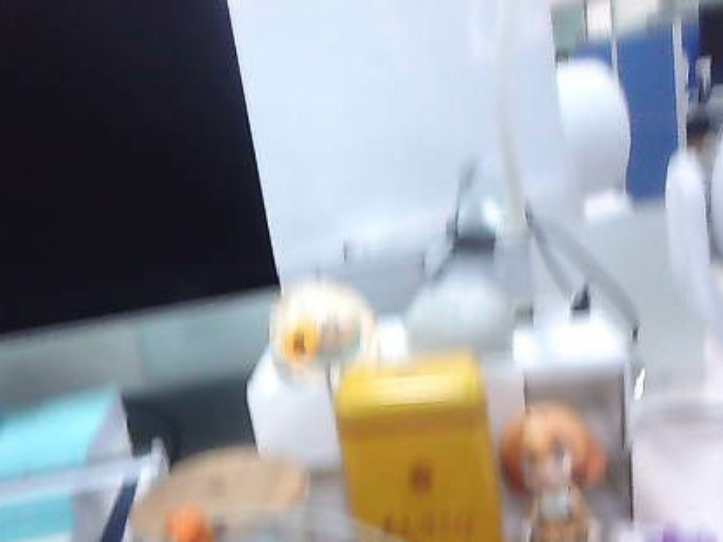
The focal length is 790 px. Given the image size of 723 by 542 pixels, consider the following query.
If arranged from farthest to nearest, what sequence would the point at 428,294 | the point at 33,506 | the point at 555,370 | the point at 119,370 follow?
1. the point at 119,370
2. the point at 428,294
3. the point at 555,370
4. the point at 33,506

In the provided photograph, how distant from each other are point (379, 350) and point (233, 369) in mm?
216

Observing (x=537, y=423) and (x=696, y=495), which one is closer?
(x=537, y=423)

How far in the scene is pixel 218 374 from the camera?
0.691 metres

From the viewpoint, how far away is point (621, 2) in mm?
3826

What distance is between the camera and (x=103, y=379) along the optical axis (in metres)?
0.680

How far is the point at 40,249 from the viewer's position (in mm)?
468

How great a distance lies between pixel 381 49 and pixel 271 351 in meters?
0.345

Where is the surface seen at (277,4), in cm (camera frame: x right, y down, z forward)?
(-7.5, -23.7, 71.3)

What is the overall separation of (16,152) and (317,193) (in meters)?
0.326

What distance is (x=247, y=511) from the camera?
0.421 meters

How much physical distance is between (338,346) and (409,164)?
30.4 cm

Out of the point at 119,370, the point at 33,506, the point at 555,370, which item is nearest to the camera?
the point at 33,506

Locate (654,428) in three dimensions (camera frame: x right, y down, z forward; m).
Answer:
(0.232, 0.125, 0.639)

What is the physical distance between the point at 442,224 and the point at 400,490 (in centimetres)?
38.0

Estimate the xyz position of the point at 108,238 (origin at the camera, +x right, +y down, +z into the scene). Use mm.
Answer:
(-153, -20, 473)

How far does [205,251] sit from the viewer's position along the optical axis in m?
0.484

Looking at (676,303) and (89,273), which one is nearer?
(89,273)

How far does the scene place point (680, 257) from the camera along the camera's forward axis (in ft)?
1.613

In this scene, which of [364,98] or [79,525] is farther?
[364,98]

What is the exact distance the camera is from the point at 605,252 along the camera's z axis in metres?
0.705

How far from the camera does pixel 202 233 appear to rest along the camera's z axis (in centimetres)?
48.2

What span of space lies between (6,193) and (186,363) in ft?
0.874
